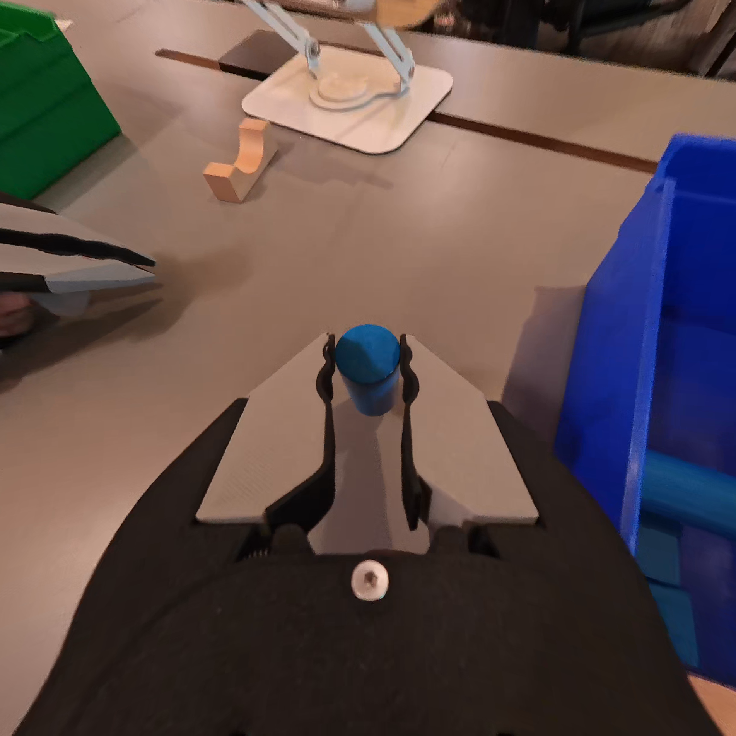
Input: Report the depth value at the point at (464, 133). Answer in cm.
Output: 33.7 centimeters.
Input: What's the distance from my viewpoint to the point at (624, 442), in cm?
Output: Somewhere near 11.1 centimeters.
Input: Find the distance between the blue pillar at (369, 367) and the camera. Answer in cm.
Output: I'd say 13.4 centimeters.
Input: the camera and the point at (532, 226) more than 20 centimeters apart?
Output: Yes.
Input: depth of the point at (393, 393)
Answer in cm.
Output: 16.3 centimeters from the camera.
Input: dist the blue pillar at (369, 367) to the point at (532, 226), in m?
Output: Looks like 0.240 meters.
